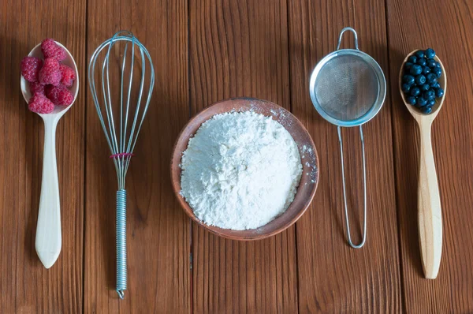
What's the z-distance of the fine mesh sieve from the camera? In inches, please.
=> 25.2
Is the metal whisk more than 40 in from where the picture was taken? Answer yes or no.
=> No.
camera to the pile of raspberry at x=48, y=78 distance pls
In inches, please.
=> 23.9
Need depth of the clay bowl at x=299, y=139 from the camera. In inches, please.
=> 23.9
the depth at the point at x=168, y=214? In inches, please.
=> 24.8
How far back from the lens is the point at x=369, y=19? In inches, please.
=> 26.0
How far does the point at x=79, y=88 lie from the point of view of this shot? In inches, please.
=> 25.4
